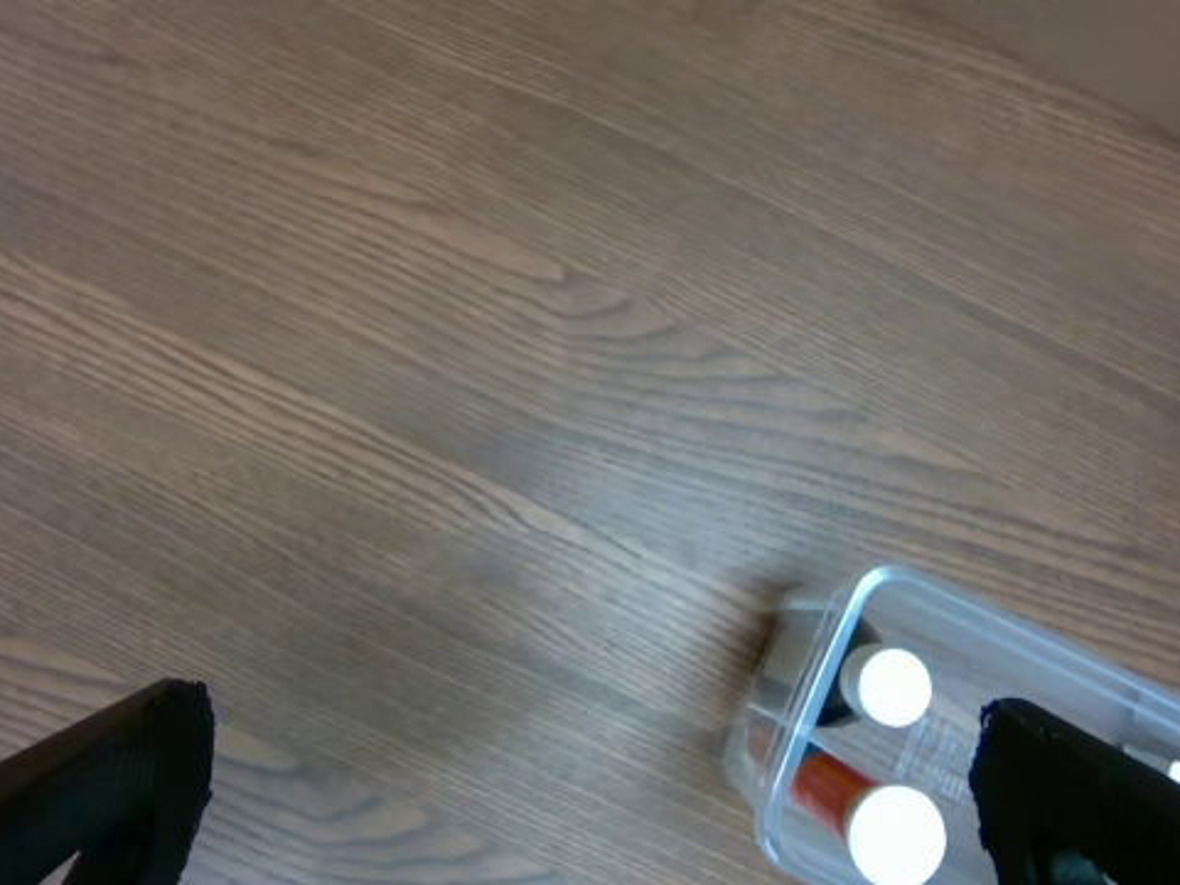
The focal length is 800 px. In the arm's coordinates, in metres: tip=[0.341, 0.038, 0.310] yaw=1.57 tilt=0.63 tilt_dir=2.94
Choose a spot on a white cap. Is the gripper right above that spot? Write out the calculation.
White cap: pixel (896, 834)
Going straight down, the gripper lands at: (498, 607)
Error right in the picture ≈ 0.135 m
Error up in the picture ≈ -0.071 m
Picture right, in the arm's axes = (cos(yaw), sin(yaw)) = (cos(1.57), sin(1.57)) = (0.001, 1.000)
Picture up, in the arm's axes = (-sin(yaw), cos(yaw)) = (-1.000, 0.001)
Move = error right × picture right + error up × picture up = 0.135 × (0.001, 1.000) + (-0.071) × (-1.000, 0.001) = (0.071, 0.135) m
Goal = tip + move = (0.341, 0.038) + (0.071, 0.135) = (0.412, 0.173) m
Length of the move = √(0.071² + 0.135²) = 0.153 m
Lined up (within 0.02 m)? 0.153 ≥ 0.02, so no
